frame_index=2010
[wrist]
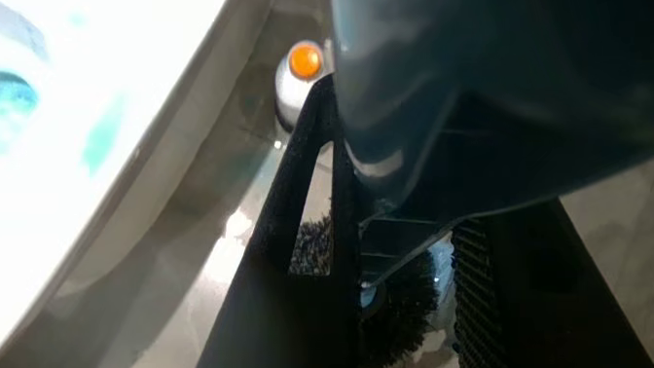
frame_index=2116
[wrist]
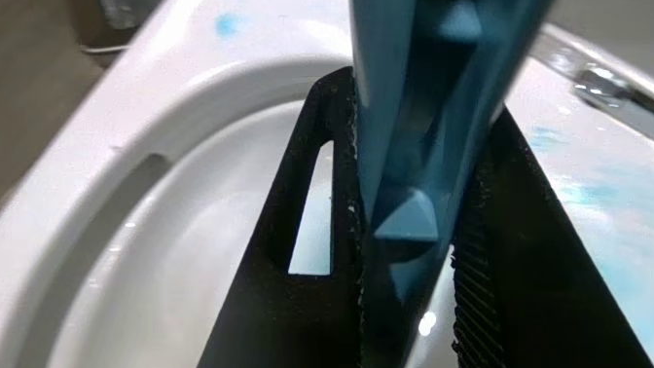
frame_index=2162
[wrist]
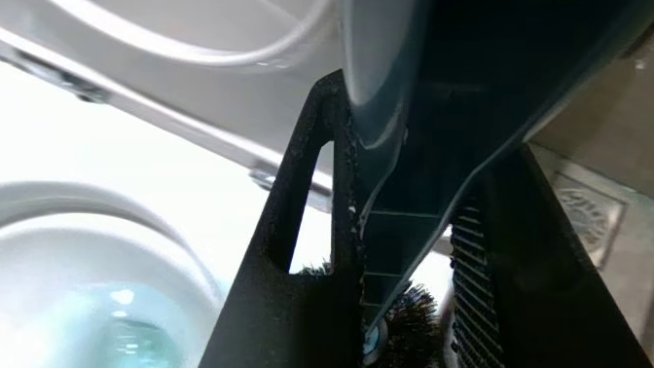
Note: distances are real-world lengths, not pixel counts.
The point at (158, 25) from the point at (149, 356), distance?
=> roughly 34.8 centimeters
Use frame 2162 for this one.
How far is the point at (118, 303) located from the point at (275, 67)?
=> roughly 34.1 centimeters
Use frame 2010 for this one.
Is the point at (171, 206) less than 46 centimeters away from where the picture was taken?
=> no
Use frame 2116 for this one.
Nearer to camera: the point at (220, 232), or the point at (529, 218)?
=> the point at (529, 218)
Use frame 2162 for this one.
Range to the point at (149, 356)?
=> roughly 56.8 centimeters
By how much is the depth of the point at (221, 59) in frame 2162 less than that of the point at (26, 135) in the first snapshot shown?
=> 15.4 centimeters
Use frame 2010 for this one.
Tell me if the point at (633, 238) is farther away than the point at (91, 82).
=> yes
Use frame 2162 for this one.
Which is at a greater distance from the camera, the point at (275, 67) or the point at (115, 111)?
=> the point at (115, 111)
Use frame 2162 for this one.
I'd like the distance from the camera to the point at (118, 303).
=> roughly 54.9 centimeters
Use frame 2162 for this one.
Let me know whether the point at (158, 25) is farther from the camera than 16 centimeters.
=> yes
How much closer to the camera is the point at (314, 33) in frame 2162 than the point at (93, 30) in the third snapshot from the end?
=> 20.7 centimeters
